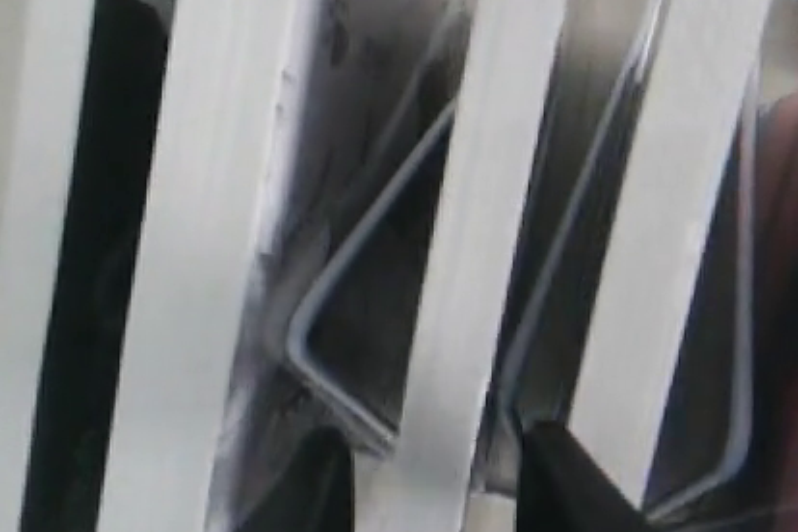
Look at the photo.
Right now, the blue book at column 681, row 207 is 4.9 centimeters from the gripper tips.
